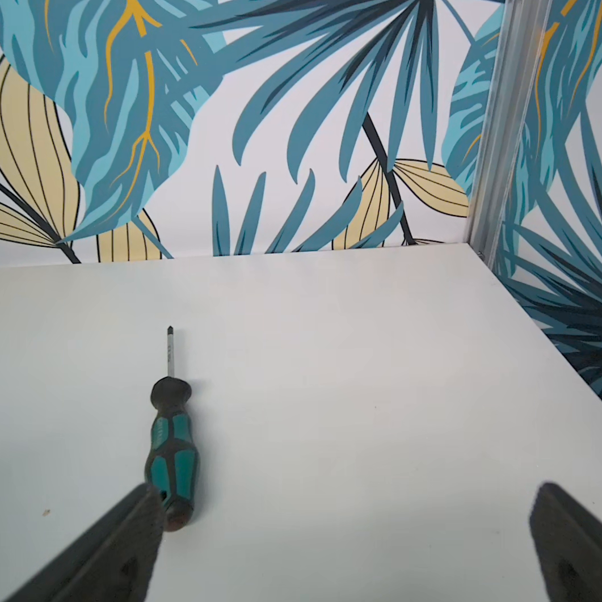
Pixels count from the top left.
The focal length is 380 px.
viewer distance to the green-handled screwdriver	22.0 centimeters
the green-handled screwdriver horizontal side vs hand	left
